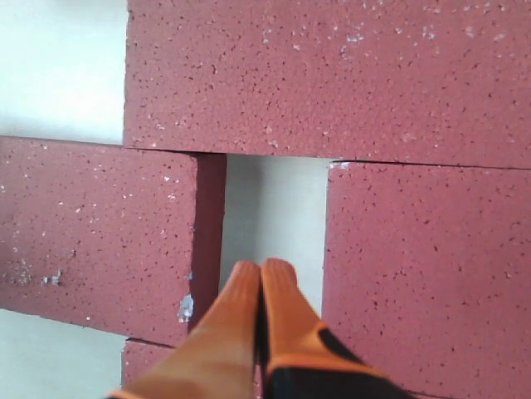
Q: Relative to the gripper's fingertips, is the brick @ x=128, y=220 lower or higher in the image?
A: higher
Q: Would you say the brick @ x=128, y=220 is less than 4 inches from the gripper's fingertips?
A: no
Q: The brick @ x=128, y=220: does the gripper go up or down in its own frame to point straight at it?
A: down
